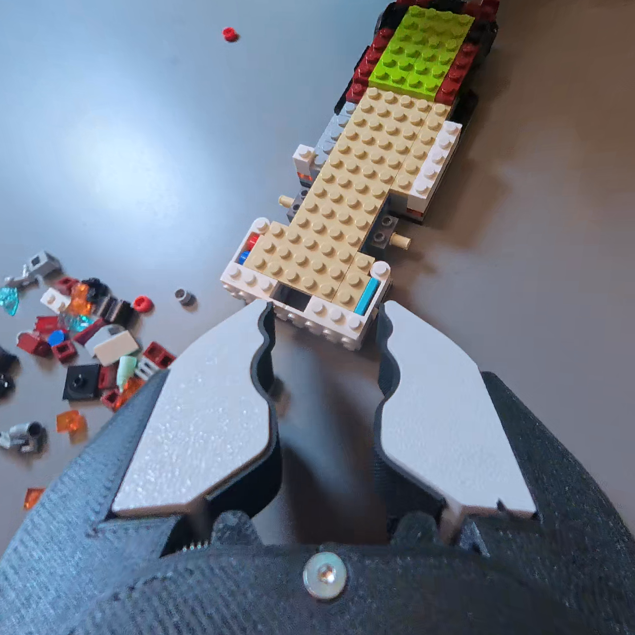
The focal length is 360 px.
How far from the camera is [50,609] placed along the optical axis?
0.05 m

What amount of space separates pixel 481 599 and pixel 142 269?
188 mm

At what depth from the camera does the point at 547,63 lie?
18.3 centimetres

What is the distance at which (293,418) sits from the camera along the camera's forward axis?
0.15 m

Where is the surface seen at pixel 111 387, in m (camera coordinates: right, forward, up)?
(-0.094, 0.166, -0.032)

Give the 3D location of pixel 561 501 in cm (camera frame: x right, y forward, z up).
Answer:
(4.3, 6.1, -3.3)

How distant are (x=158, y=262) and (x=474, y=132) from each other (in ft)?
0.56

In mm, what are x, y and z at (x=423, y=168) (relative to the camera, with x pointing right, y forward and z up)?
(45, 153, 63)

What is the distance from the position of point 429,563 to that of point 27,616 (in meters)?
0.06

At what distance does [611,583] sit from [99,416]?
18.1 cm

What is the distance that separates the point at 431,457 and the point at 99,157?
0.792 feet

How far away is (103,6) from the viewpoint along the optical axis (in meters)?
0.26

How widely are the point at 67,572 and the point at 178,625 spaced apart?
0.071 ft

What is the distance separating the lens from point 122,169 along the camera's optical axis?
210mm

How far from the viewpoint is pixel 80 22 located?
261 millimetres

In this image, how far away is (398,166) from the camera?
15.6 centimetres

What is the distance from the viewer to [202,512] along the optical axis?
62 millimetres

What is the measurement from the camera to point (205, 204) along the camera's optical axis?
0.19 meters
